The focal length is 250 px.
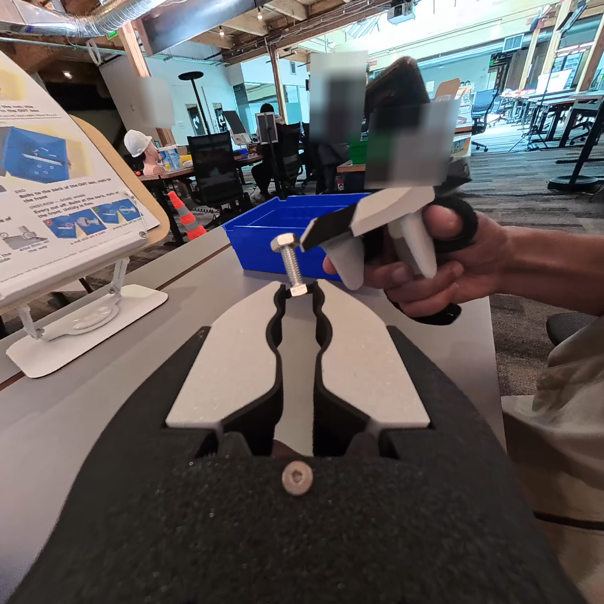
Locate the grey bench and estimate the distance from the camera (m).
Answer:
(202,284), 0.531 m

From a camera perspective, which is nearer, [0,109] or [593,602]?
[593,602]

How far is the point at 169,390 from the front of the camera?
0.070 m

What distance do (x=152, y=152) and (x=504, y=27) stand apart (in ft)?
23.326

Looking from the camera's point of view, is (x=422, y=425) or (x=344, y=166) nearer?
(x=422, y=425)

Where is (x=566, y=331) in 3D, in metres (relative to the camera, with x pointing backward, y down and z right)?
(-0.349, 0.041, 0.364)

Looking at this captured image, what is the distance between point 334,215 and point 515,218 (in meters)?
2.954

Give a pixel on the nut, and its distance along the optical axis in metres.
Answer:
[298,290], 0.130 metres

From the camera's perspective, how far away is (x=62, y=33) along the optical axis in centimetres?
391.0

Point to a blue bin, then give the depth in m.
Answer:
(261, 235), 0.465 m

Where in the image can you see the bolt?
(289,258)

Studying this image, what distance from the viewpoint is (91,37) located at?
4.136 meters

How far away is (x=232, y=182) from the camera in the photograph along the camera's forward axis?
113.81 inches

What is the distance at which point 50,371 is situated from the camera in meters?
0.364

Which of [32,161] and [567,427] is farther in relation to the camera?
[32,161]

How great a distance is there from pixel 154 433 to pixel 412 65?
25.9 cm

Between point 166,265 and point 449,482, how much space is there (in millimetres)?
718

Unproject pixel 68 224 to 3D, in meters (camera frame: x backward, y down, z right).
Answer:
(-0.363, -0.111, -0.334)

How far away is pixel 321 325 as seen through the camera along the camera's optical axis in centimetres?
10.3

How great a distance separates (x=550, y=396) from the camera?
0.316m

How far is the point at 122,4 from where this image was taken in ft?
11.931

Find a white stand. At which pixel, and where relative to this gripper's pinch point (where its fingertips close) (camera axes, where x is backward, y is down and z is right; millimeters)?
(85, 323), offset (-305, 48, -383)
